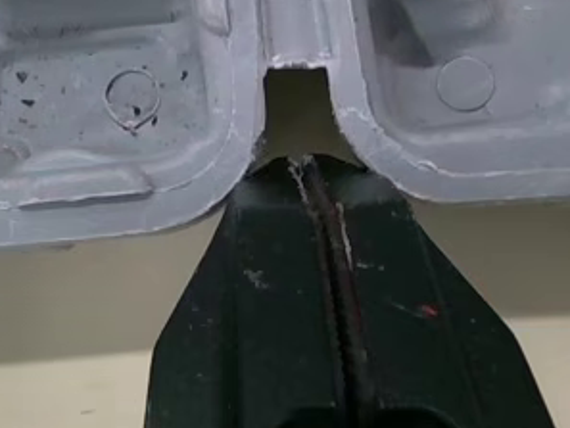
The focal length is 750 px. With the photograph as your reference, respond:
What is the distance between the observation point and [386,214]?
8.0 cm

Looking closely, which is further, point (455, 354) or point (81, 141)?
point (81, 141)

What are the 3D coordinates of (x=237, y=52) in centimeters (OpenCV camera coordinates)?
(-0.6, -2.0, 9.1)

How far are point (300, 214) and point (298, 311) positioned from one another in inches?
0.60

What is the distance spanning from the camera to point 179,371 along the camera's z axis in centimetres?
6.3

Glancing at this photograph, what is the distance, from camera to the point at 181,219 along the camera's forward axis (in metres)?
0.088

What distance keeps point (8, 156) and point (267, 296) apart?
0.178ft

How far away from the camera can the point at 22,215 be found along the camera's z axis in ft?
0.291

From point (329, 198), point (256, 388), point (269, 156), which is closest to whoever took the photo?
point (256, 388)

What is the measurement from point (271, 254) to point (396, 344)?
1.5 centimetres

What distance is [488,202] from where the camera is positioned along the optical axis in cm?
9.0

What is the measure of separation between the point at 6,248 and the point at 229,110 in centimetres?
3.1

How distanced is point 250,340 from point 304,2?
4.6 centimetres

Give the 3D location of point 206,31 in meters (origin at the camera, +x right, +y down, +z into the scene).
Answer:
(-0.010, -0.023, 0.092)

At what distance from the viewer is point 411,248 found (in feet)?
0.244

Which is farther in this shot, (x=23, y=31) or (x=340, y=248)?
(x=23, y=31)

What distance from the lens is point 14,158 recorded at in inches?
4.09

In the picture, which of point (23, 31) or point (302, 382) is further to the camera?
point (23, 31)

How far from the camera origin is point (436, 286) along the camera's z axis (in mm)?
71

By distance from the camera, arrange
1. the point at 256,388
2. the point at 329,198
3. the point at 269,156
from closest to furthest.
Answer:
1. the point at 256,388
2. the point at 329,198
3. the point at 269,156

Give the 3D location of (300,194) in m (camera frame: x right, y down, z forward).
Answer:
(0.002, -0.002, 0.084)

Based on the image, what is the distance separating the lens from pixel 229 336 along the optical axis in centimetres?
6.6
